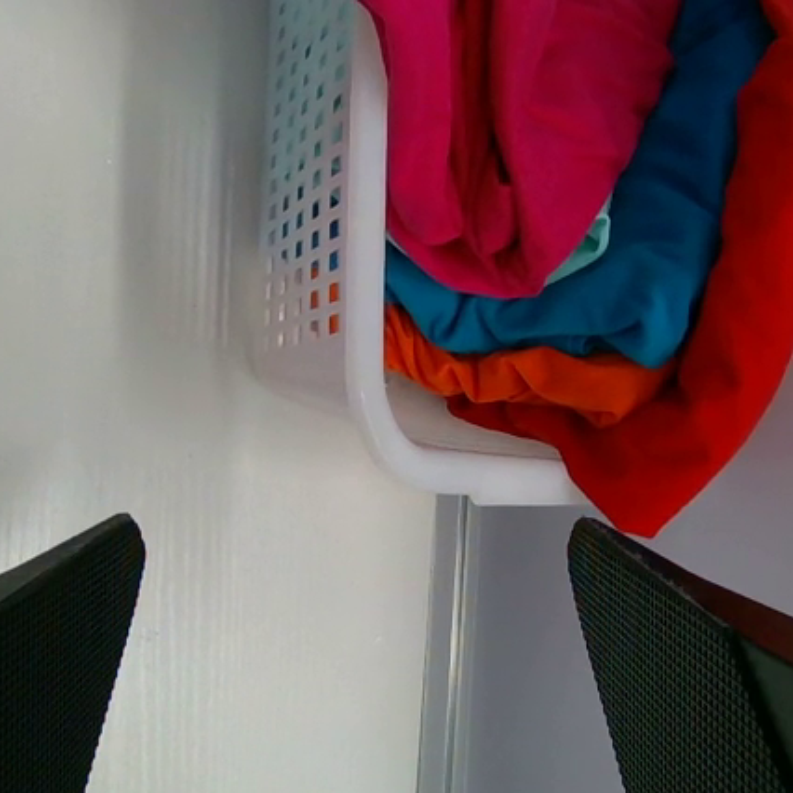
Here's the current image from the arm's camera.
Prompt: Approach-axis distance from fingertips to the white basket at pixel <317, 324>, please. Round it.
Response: 11 cm

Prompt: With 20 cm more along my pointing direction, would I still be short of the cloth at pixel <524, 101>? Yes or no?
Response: no

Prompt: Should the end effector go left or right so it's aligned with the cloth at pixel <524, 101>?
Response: right

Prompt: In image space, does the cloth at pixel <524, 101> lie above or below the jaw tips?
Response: above

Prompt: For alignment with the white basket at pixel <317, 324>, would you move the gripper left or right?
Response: left

